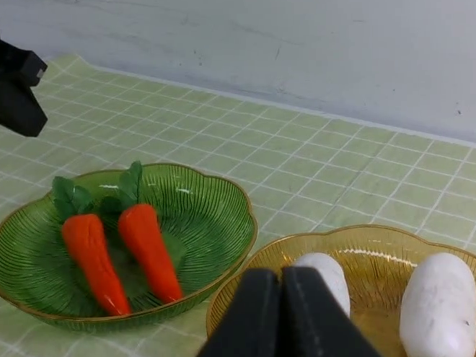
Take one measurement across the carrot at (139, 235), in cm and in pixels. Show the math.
True span ≈ 3.5 cm
Edge pixels: (124, 241), (159, 229)
Span in pixels = sqrt((159 - 124)^2 + (241 - 229)^2) = 37 px
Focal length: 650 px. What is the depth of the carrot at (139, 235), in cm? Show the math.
Depth = focal length * true span / span in pixels = 650 * 3.5 / 37 = 61.5 cm
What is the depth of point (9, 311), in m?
0.589
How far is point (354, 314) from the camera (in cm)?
56.4
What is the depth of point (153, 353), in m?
0.531
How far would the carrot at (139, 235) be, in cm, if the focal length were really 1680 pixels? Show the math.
Depth = focal length * true span / span in pixels = 1680 * 3.5 / 37 = 158.9 cm
